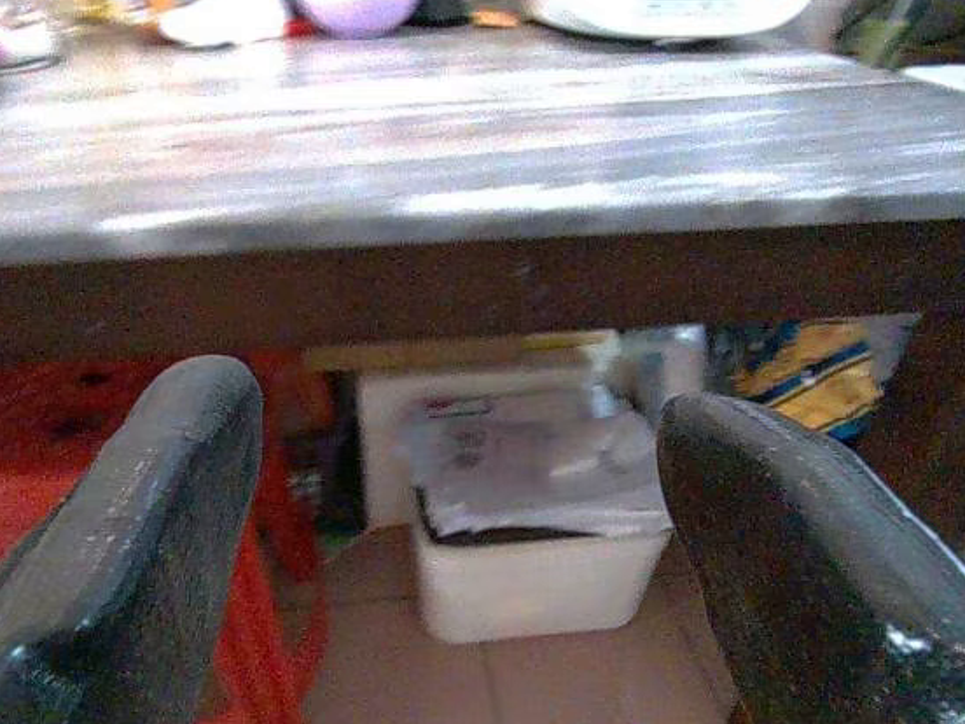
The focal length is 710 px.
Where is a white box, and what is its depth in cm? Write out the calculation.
Location: (570, 584)
Edge pixels: (419, 580), (644, 591)
Apparent size = √((644 - 419)² + (591 - 580)²) = 225 px
True size ≈ 29.7 cm
Depth = focal length × true size / apparent size = 710 × 29.7 / 225 = 93.7 cm
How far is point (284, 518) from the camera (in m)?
0.92
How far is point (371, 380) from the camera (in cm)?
94.8
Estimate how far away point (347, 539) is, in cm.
107.3
